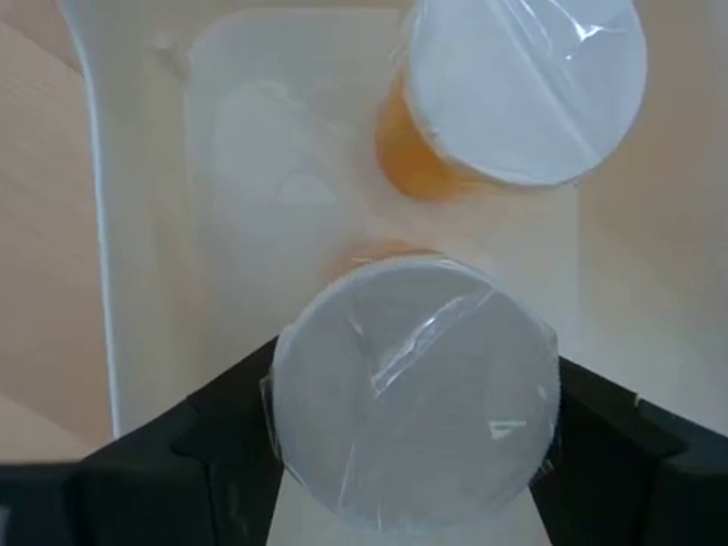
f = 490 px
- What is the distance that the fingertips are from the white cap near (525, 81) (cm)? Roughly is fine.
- 6 cm.
